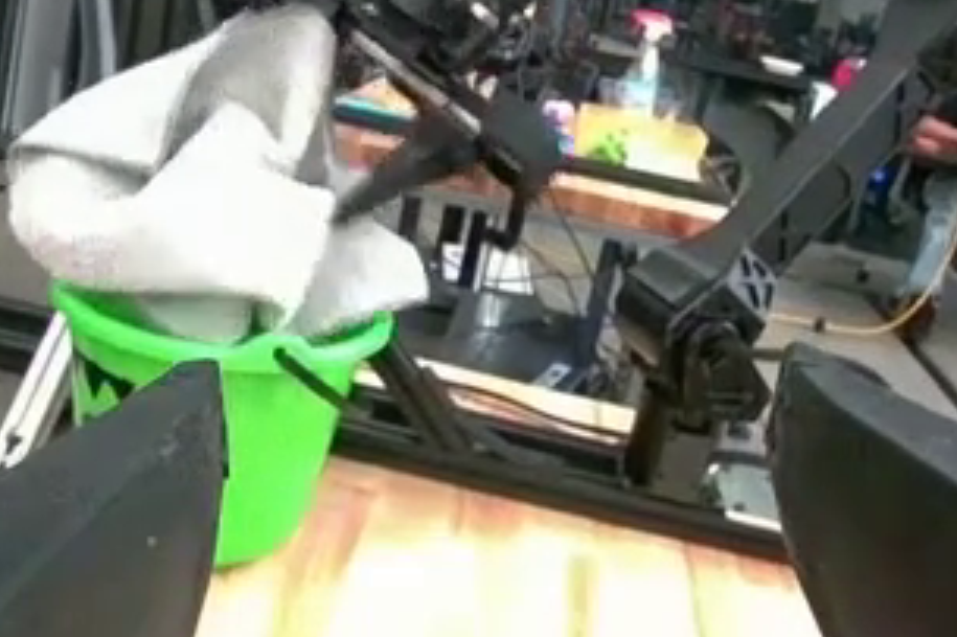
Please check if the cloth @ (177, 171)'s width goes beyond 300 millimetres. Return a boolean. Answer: false
